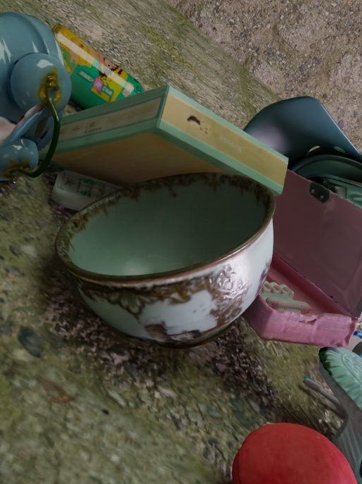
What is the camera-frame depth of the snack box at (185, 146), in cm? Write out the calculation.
Edge pixels: (56, 147), (287, 163)
Real span across the line of sight ~ 21.1 cm
Apparent span = sqrt((287 - 56)**2 + (163 - 147)**2) = 232 px
Focal length ~ 640 px
Depth = focal length * real span / apparent span = 640 * 21.1 / 232 = 58.2 cm
